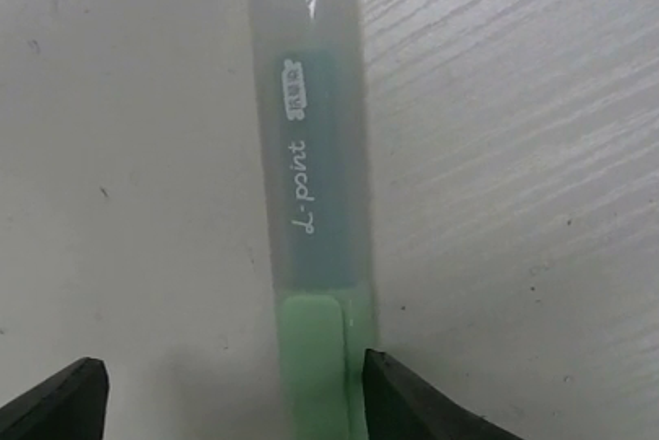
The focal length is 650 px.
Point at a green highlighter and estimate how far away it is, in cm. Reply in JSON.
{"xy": [303, 2], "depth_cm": 14.9}
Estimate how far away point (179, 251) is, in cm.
17.4
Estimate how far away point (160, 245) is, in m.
0.176
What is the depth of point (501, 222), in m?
0.146
